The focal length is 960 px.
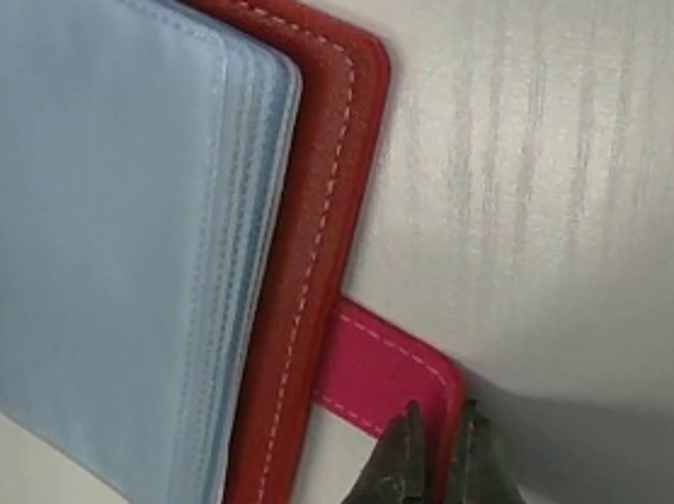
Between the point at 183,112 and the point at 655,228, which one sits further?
the point at 183,112

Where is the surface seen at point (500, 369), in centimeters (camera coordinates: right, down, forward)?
(2.5, 1.8, 14.1)

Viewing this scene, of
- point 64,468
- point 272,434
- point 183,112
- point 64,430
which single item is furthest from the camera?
point 64,468

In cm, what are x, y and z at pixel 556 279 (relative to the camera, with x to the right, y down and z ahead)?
(3.1, 0.4, 13.0)

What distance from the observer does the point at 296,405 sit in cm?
15.9

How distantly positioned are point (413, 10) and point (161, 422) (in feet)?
0.274

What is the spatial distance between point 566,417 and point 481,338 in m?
0.017

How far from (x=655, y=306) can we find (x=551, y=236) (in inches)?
0.68

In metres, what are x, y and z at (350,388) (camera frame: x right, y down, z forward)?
(0.002, 0.022, 0.155)

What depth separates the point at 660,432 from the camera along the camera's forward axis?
129 millimetres

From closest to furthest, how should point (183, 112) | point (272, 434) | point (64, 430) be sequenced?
1. point (183, 112)
2. point (272, 434)
3. point (64, 430)

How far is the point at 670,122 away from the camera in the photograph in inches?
4.49

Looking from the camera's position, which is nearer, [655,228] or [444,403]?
[655,228]

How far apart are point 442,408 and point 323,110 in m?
0.048

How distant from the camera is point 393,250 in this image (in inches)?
5.69

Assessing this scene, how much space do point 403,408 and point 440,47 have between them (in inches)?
2.22

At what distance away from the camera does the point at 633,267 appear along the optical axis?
0.123 m

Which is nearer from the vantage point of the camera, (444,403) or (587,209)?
(587,209)

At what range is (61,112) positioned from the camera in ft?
0.514

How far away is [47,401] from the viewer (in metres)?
0.187

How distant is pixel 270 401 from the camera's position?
161mm

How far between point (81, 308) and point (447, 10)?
0.084 meters

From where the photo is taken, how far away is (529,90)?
12.3cm
